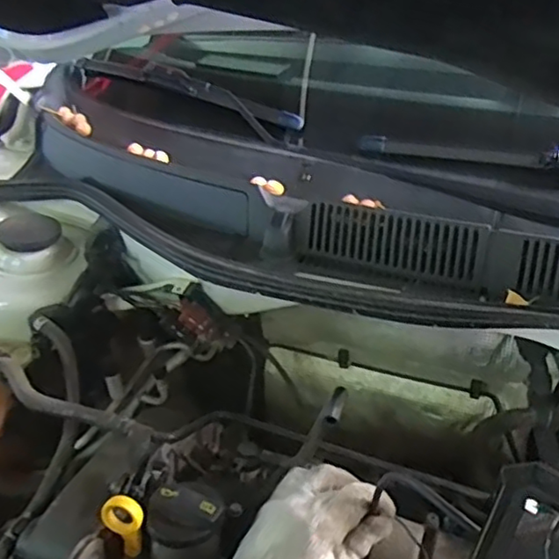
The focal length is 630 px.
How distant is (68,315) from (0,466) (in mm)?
188

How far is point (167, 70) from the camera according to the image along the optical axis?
885mm

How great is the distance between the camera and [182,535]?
22.20 inches

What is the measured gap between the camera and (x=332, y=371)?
1.00 meters

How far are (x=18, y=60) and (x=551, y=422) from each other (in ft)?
2.98

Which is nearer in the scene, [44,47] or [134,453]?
[134,453]

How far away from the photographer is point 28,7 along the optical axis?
1.07 meters

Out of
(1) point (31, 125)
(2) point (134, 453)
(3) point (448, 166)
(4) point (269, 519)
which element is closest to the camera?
(4) point (269, 519)

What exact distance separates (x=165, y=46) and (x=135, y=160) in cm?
42.0

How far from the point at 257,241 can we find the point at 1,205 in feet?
1.40

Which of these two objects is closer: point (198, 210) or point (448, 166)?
point (448, 166)

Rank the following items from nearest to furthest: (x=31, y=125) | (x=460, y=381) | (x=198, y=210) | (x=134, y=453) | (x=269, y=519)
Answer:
1. (x=269, y=519)
2. (x=134, y=453)
3. (x=198, y=210)
4. (x=460, y=381)
5. (x=31, y=125)

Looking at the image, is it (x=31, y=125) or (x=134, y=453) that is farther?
(x=31, y=125)

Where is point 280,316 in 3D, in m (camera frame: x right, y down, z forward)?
(0.005, 0.055, 0.976)

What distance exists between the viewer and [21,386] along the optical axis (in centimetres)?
66.6

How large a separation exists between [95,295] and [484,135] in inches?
20.96

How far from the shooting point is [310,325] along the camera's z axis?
0.97 meters

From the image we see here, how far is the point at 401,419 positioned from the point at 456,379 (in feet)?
0.43

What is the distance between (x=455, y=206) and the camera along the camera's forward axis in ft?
2.30

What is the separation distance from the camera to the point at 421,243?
0.65m

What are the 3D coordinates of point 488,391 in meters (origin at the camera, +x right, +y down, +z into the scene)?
(0.306, 0.162, 0.900)

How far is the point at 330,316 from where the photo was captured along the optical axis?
92.9 centimetres

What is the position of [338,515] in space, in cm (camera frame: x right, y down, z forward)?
(5.0, 18.9, 51.9)
